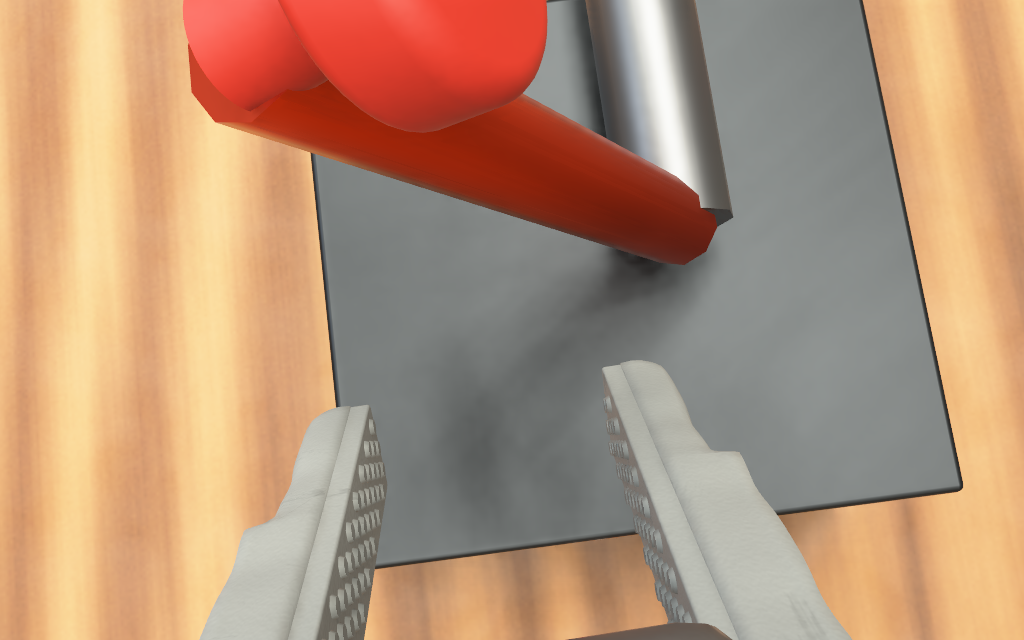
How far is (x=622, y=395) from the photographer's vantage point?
152mm

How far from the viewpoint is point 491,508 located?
25.6 centimetres

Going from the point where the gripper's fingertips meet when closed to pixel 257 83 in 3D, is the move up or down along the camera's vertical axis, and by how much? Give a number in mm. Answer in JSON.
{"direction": "up", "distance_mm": 48}

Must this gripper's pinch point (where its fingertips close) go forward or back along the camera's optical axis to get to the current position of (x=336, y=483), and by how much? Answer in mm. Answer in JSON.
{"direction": "back", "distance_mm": 30}

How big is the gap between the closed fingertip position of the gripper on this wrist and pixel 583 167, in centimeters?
5.2

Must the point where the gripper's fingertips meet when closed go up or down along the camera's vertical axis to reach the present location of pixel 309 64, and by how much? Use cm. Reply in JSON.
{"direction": "up", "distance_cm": 5.0}

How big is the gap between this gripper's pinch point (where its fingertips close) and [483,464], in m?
0.093

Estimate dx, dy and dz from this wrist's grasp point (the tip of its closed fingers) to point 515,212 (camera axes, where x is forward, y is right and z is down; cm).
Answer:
(1.0, 0.4, -4.0)

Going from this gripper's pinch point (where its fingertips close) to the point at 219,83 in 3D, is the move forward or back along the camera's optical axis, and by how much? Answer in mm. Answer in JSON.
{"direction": "back", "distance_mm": 54}

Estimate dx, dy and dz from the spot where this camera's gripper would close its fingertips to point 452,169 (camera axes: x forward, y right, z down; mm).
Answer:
(-18, -6, -43)

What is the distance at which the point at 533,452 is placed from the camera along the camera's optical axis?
0.259 m

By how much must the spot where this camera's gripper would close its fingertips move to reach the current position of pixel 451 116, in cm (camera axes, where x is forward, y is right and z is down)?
(-6.3, -0.3, -4.2)

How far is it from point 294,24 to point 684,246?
153 mm

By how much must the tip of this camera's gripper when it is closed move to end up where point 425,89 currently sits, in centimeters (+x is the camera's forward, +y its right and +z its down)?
(-7.0, -0.6, -4.3)

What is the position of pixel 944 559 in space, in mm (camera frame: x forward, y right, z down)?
(357, 166, 92)

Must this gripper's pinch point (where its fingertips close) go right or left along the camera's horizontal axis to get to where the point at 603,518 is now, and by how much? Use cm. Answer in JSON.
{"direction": "right", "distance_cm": 2.9}

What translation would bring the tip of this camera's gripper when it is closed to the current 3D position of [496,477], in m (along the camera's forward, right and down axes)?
(0.090, -0.001, 0.024)

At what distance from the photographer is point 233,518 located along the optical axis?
366 millimetres
